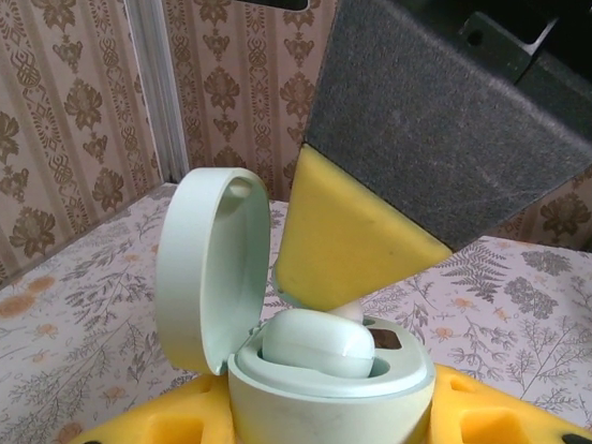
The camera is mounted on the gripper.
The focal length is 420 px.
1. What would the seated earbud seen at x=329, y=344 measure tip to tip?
0.8in
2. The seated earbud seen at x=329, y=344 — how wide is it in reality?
0.4in
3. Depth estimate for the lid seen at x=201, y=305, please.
2.5in
